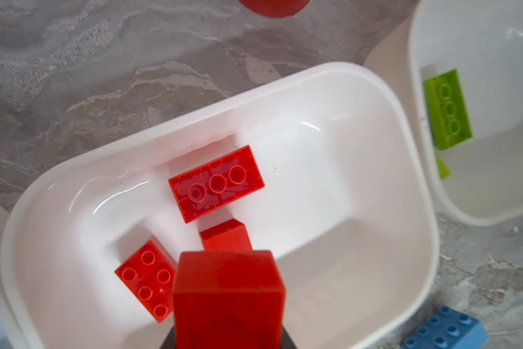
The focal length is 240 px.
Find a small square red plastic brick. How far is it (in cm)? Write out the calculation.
Pixel: (227, 236)
Edge pixels: (203, 246), (246, 233)
Size in the image = sqrt((246 - 203)^2 + (246 - 233)^2) = 45 px
Actual size ≈ 3.1 cm
Distance from the camera = focal length * actual size / size in the image = 240 * 3.1 / 45 = 16.5 cm
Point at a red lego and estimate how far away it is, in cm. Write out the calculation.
Pixel: (224, 179)
Edge pixels: (176, 201), (256, 167)
Size in the image = sqrt((256 - 176)^2 + (201 - 167)^2) = 87 px
Actual size ≈ 6.2 cm
Distance from the camera = focal length * actual size / size in the image = 240 * 6.2 / 87 = 17.1 cm
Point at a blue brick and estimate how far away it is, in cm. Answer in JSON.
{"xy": [449, 337], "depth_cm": 21.9}
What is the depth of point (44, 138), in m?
0.17
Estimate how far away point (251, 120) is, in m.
0.17
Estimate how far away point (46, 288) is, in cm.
13.9
